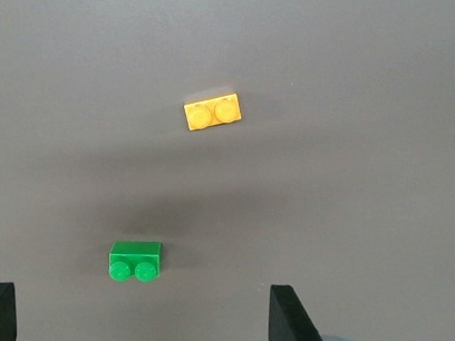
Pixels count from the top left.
How far is the yellow block located at [216, 110] located from the green two-stud brick located at [137, 260]? In mm, please. A rough figure will do.
210 mm
Does the green two-stud brick measure less than 70 mm from side to side? Return a boolean.
True
Please, the length of the green two-stud brick? In mm, please. A rough figure will do.
62 mm
How far is the green two-stud brick from me, looking through this camera? In mm, please. A rough figure will do.
535 mm
What is the distance between the camera and the yellow block? In mm, please. A rough figure will do.
491 mm
